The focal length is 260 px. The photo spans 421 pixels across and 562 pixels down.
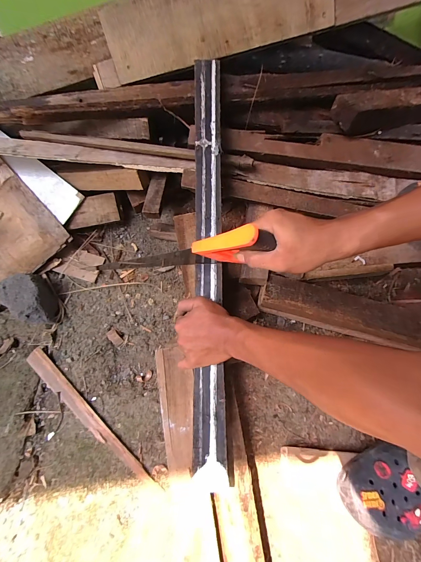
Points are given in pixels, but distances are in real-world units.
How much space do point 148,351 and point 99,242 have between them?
0.920ft

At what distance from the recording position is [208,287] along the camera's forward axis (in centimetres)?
43.8

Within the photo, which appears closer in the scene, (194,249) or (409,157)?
(194,249)

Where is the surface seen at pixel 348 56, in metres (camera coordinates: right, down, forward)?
(0.290, -0.473, 0.556)

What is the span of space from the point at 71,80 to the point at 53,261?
371 millimetres

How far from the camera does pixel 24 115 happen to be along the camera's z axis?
497 millimetres

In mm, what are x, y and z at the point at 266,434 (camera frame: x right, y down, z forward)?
(105, 286, 491)

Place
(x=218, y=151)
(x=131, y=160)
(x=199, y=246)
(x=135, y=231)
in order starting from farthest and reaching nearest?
(x=135, y=231) → (x=131, y=160) → (x=218, y=151) → (x=199, y=246)

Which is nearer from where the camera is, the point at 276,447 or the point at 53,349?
the point at 276,447

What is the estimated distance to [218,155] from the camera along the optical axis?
469 millimetres

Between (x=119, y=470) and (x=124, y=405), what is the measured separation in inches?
4.24

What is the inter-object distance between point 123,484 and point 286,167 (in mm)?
700

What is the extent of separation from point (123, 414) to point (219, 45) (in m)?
0.734

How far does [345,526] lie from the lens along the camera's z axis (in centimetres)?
45.6

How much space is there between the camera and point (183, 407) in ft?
1.474

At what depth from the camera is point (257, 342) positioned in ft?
1.029

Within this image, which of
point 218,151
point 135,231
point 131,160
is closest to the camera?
point 218,151

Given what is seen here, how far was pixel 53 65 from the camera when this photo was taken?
51.7 centimetres

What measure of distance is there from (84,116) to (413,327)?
0.735 m

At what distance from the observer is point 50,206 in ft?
1.911

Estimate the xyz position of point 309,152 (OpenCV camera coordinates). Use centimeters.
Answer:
(20.6, -26.8, 55.1)

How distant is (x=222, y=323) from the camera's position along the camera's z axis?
0.384 m
